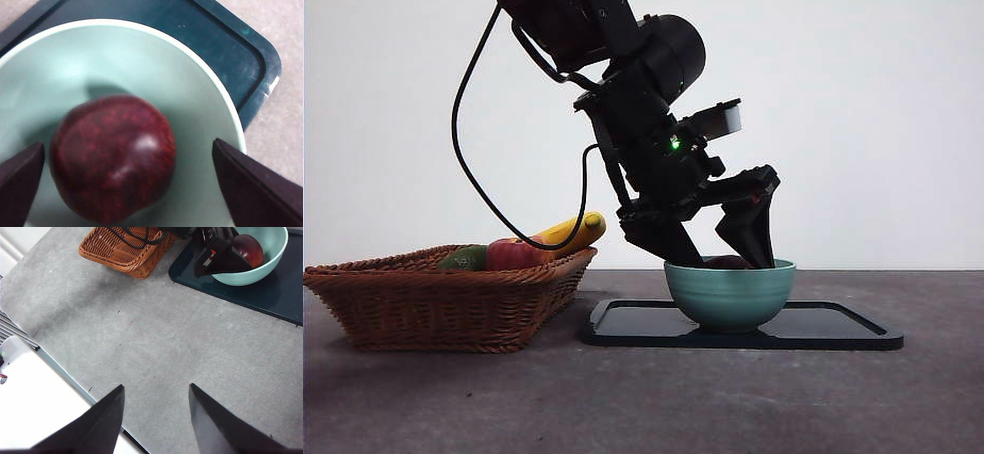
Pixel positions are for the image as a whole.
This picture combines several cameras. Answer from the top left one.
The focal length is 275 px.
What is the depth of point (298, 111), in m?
0.20
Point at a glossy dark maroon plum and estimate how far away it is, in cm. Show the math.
Position in the image: (113, 165)
Edge pixels: (55, 182), (173, 133)
Size in the image = √((173 - 55)² + (182 - 133)²) = 128 px
Actual size ≈ 5.5 cm
Distance = focal length · actual size / size in the image = 275 · 5.5 / 128 = 11.8 cm
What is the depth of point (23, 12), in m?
0.20
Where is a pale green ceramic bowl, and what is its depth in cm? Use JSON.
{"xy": [4, 93], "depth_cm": 12.6}
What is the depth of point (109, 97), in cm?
12.9
